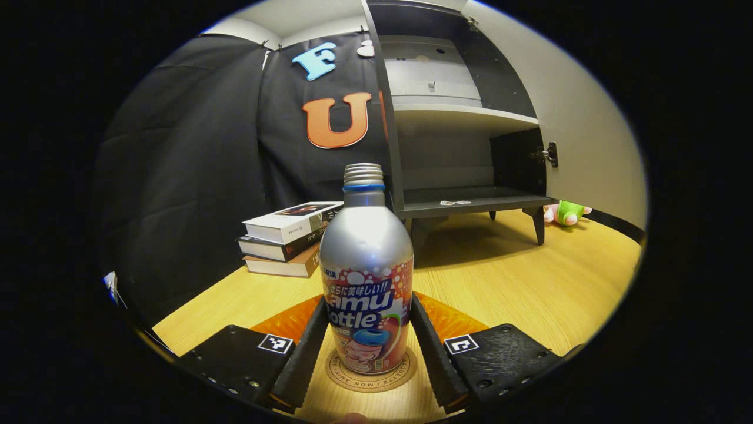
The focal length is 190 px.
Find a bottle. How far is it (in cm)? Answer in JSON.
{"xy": [365, 248], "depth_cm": 9.1}
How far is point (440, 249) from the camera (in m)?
0.422
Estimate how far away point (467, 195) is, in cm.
37.8
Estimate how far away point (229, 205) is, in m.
0.572
